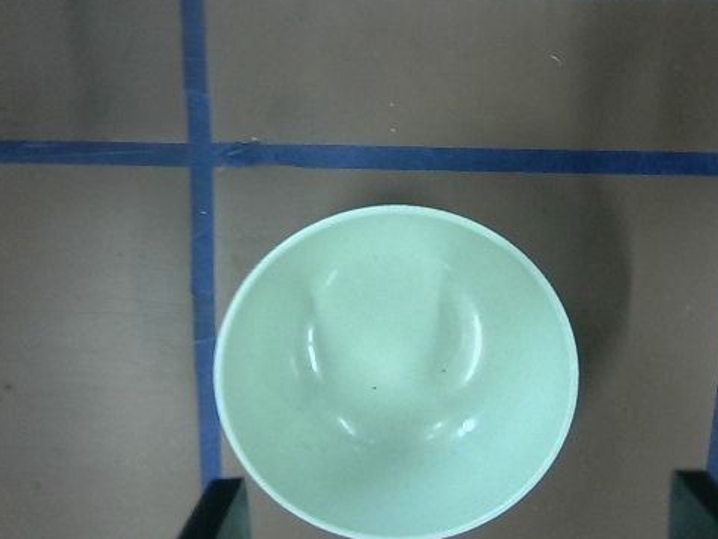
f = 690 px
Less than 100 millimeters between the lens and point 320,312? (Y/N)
N
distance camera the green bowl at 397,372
31.2 centimeters
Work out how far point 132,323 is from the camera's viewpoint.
32.1 centimeters
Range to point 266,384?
28.9 centimeters
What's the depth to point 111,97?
29.4 centimeters
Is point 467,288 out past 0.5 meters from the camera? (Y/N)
N
